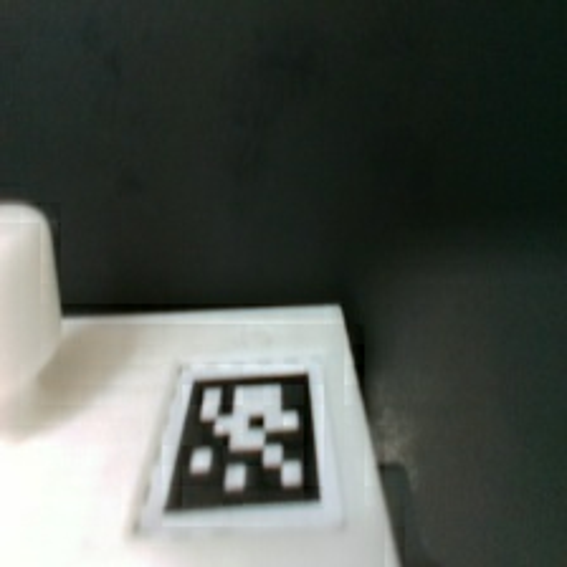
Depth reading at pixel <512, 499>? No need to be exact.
Roughly 0.10 m

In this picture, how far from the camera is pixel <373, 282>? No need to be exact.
Roughly 0.09 m

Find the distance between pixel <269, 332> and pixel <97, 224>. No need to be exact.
Roughly 0.04 m

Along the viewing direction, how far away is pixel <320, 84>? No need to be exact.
Roughly 0.08 m

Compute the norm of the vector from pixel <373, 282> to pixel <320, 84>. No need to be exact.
Roughly 0.03 m

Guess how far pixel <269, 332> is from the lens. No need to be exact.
Roughly 0.08 m

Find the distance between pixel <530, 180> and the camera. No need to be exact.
Roughly 0.08 m

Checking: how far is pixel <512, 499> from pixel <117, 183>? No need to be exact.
Roughly 0.10 m

